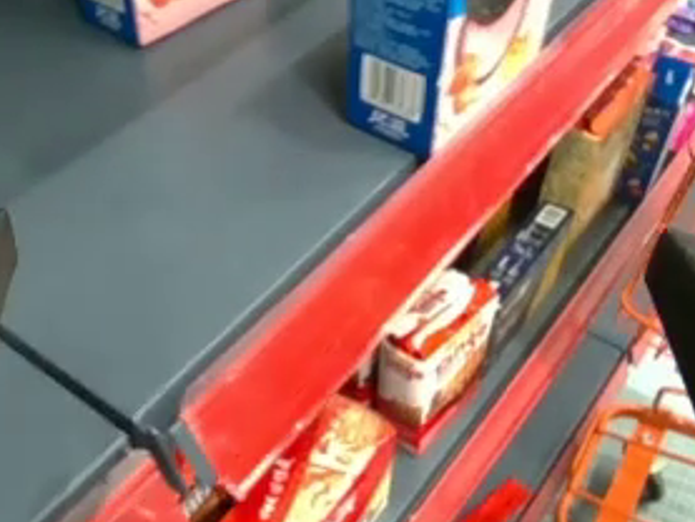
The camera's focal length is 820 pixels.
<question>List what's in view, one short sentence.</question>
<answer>Grey shelves with red edges, several boxes and packages, and part of an orange cart.</answer>
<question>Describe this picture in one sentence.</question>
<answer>A tilted close-up of store shelving with red front strips, boxed and packaged goods on two levels, and an orange wire cart at the lower right.</answer>
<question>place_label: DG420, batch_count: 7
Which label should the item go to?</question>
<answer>It should go to DG420.</answer>
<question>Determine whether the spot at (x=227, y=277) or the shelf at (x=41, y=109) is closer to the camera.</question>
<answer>Closer: the spot at (x=227, y=277)</answer>
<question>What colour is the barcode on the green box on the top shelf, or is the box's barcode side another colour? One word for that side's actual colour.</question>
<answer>Blue</answer>
